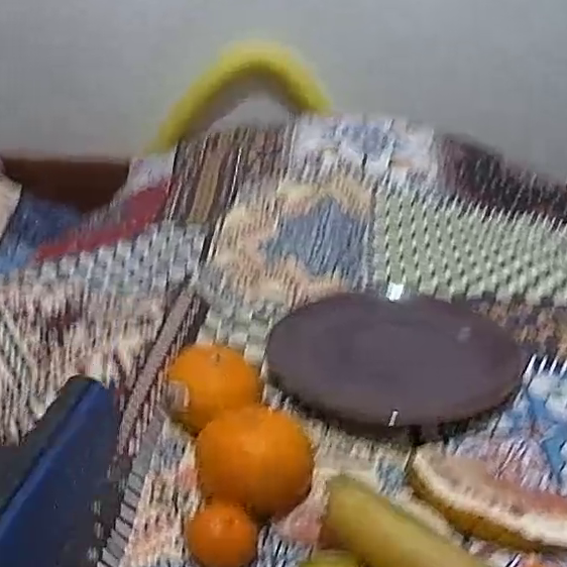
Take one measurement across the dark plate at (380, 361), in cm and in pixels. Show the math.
Real span ≈ 18.9 cm
Opposite edges: (266, 354), (523, 369)
Span in the image = √((523 − 266)² + (369 − 354)²) = 257 px
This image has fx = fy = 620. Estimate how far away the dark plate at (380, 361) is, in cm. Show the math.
Depth = focal length × real span / span in the image = 620 × 18.9 / 257 = 45.6 cm
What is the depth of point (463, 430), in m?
0.40
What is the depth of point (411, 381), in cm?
43.7
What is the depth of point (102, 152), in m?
1.60
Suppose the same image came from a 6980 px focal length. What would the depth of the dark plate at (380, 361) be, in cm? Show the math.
Depth = focal length × real span / span in the image = 6980 × 18.9 / 257 = 513.3 cm
